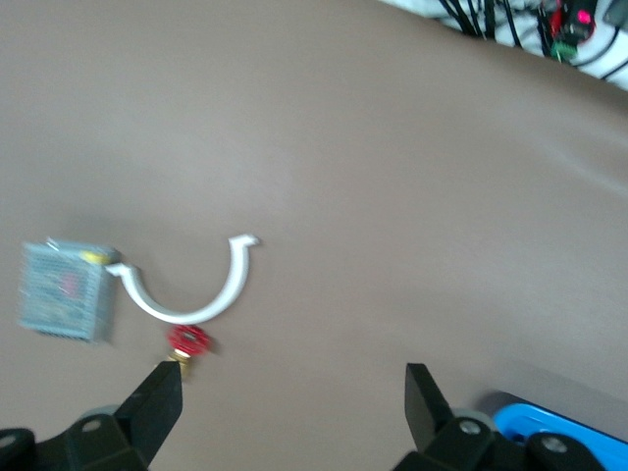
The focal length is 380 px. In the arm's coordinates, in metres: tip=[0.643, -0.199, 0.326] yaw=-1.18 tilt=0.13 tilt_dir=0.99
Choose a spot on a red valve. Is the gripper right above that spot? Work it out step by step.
Red valve: at (187, 340)
Going straight down, the gripper lands at: (329, 291)
Error right in the picture ≈ -0.179 m
Error up in the picture ≈ -0.056 m
Picture right, in the arm's axes = (cos(yaw), sin(yaw)) = (cos(-1.18), sin(-1.18)) = (0.381, -0.925)
Picture up, in the arm's axes = (-sin(yaw), cos(yaw)) = (0.925, 0.381)
Move = error right × picture right + error up × picture up = -0.179 × (0.381, -0.925) + (-0.056) × (0.925, 0.381) = (-0.120, 0.144) m
Target = tip + move = (0.643, -0.199) + (-0.120, 0.144) = (0.523, -0.055) m
Distance to move = √((-0.120)² + 0.144²) = 0.187 m
Lined up (within 0.02 m)? 0.187 ≥ 0.02, so no
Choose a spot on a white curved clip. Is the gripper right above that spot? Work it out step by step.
White curved clip: at (190, 317)
Going straight down, the gripper lands at: (329, 291)
Error right in the picture ≈ -0.182 m
Error up in the picture ≈ -0.031 m
Picture right, in the arm's axes = (cos(yaw), sin(yaw)) = (cos(-1.18), sin(-1.18)) = (0.381, -0.925)
Picture up, in the arm's axes = (-sin(yaw), cos(yaw)) = (0.925, 0.381)
Move = error right × picture right + error up × picture up = -0.182 × (0.381, -0.925) + (-0.031) × (0.925, 0.381) = (-0.098, 0.157) m
Target = tip + move = (0.643, -0.199) + (-0.098, 0.157) = (0.545, -0.042) m
Distance to move = √((-0.098)² + 0.157²) = 0.185 m
Lined up (within 0.02 m)? 0.185 ≥ 0.02, so no
